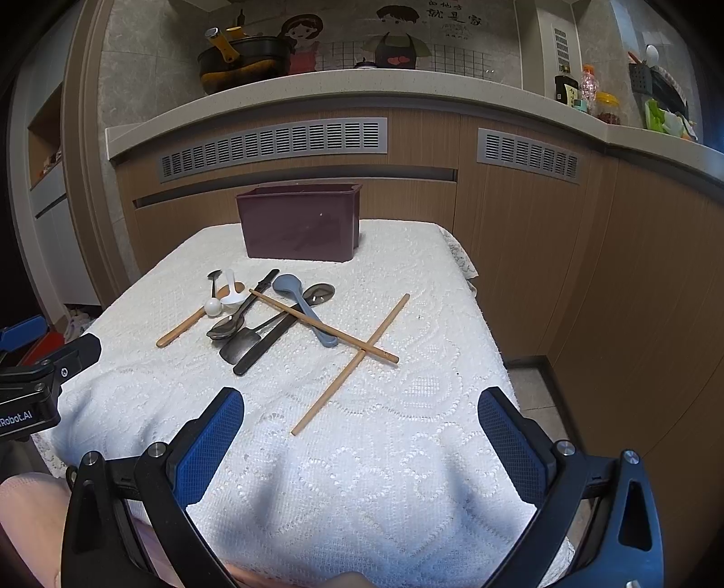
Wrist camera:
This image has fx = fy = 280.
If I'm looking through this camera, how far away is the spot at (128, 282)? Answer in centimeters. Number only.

66.3

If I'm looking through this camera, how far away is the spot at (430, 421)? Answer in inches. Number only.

7.3

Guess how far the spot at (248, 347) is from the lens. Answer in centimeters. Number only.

24.9

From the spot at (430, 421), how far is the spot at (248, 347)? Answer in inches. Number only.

6.9

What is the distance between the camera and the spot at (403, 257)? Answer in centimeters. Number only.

42.0

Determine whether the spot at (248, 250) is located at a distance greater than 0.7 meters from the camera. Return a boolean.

false

